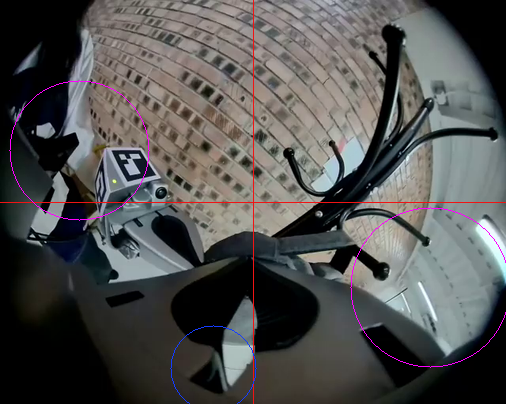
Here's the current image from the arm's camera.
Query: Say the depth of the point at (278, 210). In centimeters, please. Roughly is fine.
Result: 62
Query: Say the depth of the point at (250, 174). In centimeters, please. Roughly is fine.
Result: 52
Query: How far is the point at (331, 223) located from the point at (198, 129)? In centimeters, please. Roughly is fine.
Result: 54
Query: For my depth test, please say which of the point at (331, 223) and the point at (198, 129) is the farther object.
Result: point at (198, 129)
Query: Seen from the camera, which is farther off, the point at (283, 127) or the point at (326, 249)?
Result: point at (283, 127)
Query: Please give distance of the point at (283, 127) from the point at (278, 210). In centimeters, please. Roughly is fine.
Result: 40
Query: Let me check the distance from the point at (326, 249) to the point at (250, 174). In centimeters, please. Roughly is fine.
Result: 45
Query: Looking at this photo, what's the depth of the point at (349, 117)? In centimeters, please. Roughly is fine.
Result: 35
